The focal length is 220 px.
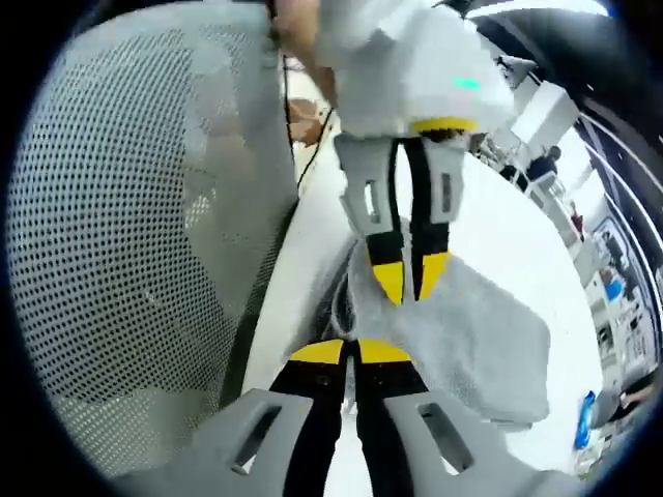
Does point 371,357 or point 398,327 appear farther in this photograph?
point 398,327

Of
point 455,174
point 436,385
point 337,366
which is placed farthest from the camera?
point 436,385

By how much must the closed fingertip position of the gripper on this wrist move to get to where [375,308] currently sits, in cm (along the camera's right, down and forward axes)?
(1.6, 0.2, 5.3)

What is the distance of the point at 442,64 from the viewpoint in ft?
0.150

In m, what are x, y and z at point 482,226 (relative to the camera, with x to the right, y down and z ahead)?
(0.258, -0.027, 0.350)

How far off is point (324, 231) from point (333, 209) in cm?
3.5

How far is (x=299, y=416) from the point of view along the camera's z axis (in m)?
0.046

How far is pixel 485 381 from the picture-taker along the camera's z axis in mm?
160

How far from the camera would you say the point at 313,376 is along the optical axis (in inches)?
2.81

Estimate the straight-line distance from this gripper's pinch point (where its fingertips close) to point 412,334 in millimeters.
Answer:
77

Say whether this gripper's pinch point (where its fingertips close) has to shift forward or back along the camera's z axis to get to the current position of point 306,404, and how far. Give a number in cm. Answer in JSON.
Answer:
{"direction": "back", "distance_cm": 7.5}

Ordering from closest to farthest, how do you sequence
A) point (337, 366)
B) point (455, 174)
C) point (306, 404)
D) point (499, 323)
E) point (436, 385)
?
point (306, 404) < point (337, 366) < point (455, 174) < point (436, 385) < point (499, 323)

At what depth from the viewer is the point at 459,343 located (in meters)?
0.181

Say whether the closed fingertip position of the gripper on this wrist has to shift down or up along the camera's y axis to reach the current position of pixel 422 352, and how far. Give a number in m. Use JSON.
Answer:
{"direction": "down", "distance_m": 0.044}

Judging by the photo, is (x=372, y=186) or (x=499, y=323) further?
(x=499, y=323)

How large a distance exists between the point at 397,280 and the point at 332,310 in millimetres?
55

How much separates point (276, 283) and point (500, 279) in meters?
0.316

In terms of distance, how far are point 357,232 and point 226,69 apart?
0.488 feet

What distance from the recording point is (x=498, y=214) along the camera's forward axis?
1.401ft

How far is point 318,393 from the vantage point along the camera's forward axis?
60 millimetres

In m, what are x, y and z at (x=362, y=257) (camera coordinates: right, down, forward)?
(0.017, 0.015, 0.206)

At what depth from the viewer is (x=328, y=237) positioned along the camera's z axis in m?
0.214

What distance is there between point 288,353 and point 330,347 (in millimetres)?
58

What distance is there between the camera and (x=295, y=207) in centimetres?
22.8

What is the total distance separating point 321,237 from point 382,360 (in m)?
0.144

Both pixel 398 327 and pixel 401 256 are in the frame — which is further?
pixel 398 327

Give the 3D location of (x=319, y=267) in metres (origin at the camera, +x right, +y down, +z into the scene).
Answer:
(-0.021, 0.023, 0.190)
